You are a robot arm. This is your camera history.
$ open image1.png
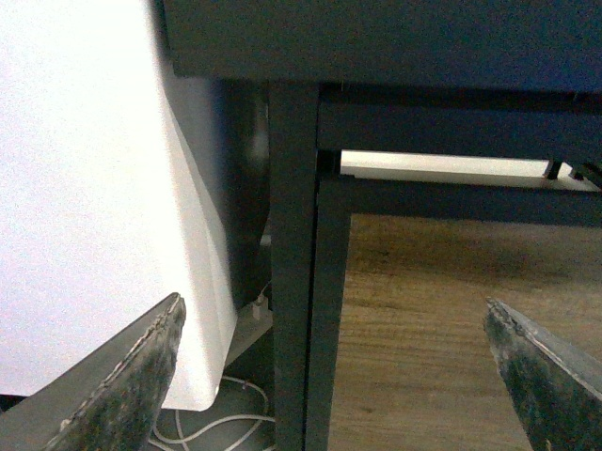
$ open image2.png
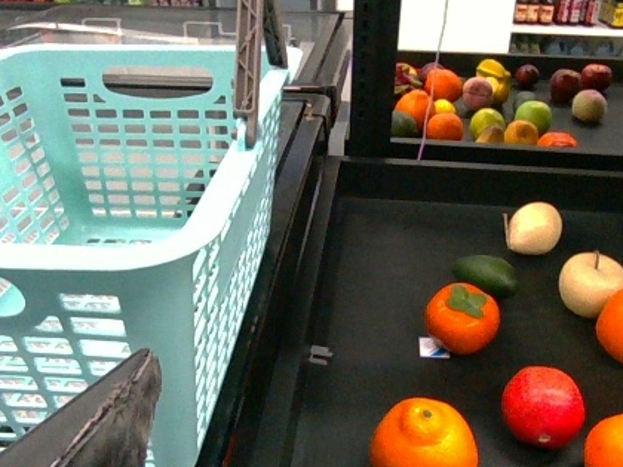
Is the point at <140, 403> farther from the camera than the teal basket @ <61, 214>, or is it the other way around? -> The teal basket @ <61, 214>
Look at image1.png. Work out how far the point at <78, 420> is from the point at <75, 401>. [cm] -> 0.4 cm
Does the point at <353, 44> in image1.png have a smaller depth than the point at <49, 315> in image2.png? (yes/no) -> Yes
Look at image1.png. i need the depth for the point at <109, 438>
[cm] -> 6.9 cm
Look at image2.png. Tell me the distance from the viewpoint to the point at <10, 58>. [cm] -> 51.6 cm
